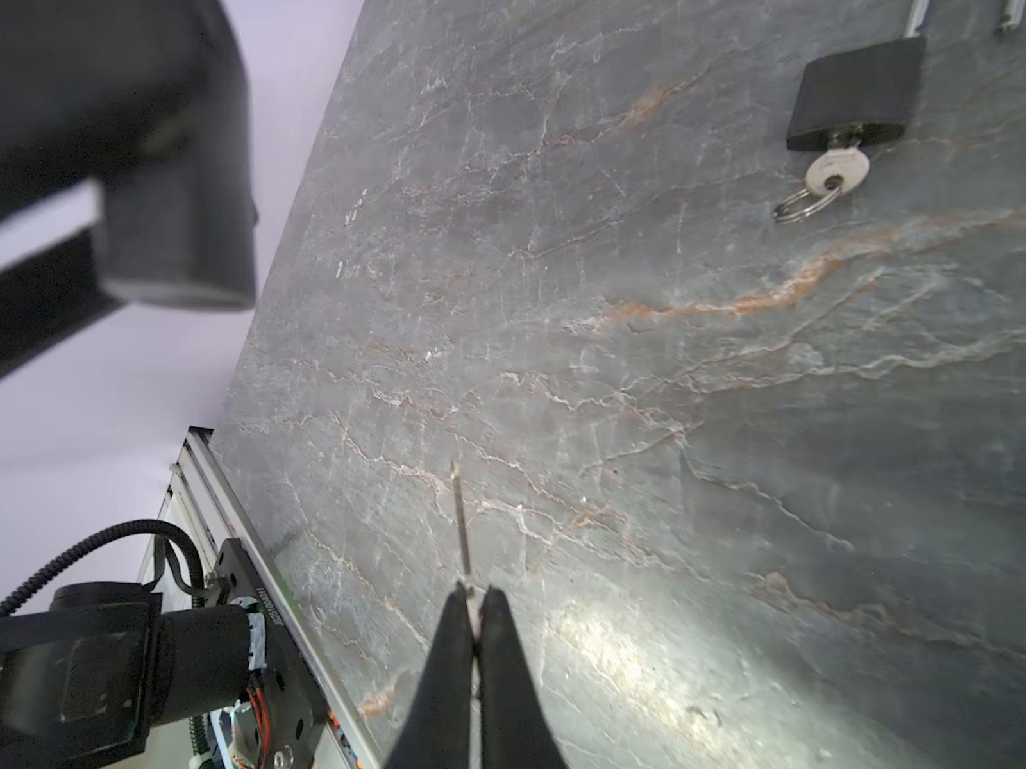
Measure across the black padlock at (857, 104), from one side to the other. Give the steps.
True span ~ 3.1 cm
Opposite edges: (849, 51), (863, 144)
Apparent span = sqrt((863 - 849)**2 + (144 - 51)**2) = 94 px
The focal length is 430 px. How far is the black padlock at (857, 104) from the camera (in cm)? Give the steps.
Depth = focal length * true span / apparent span = 430 * 3.1 / 94 = 14.2 cm
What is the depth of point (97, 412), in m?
0.48
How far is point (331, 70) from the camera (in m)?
0.54
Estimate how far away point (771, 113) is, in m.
0.17
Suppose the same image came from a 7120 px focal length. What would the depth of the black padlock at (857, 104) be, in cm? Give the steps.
Depth = focal length * true span / apparent span = 7120 * 3.1 / 94 = 234.8 cm
